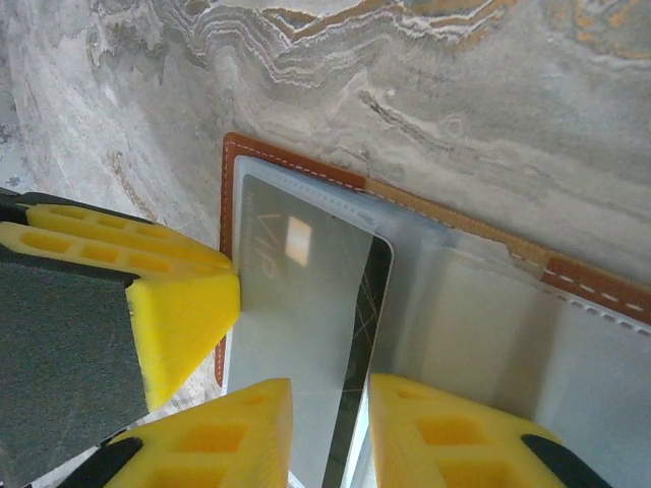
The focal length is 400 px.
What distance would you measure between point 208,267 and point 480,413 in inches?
3.23

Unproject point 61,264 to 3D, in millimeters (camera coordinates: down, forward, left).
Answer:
(4, 86, 58)

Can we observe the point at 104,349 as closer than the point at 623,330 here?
No

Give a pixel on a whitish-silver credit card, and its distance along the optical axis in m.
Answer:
(300,295), 0.106 m

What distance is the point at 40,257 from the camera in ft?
0.282

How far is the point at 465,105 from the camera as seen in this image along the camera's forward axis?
0.074m

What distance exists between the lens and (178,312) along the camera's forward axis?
0.100 m

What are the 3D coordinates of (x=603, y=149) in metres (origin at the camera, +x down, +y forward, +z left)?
(-0.014, 0.060, -0.042)

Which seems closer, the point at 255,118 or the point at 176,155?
the point at 255,118

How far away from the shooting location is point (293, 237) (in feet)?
0.346

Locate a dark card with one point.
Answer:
(371, 306)

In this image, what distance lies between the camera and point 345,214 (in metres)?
0.092

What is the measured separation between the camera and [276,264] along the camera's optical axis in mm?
112

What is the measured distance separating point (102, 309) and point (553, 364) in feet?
0.304

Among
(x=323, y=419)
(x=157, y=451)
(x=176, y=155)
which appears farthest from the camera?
(x=176, y=155)

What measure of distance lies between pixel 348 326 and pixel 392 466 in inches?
1.36

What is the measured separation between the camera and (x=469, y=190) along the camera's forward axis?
7.7 cm

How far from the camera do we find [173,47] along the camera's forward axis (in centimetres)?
15.1

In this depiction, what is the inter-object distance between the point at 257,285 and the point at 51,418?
58mm
